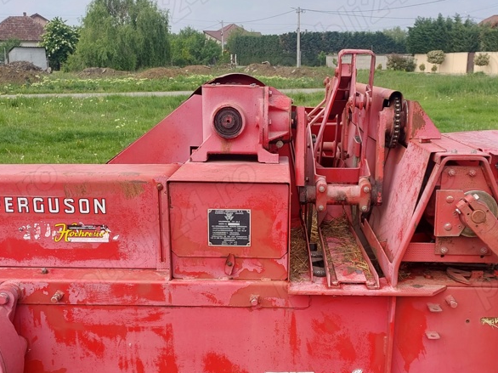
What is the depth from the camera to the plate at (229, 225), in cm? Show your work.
Edges: (207, 227), (250, 227)
Physical span parallel to the image plane ≈ 11.1 cm
Apparent span = 250 - 207 = 43 px
Focal length ≈ 690 px
Depth = focal length * physical span / apparent span = 690 * 11.1 / 43 = 178.1 cm
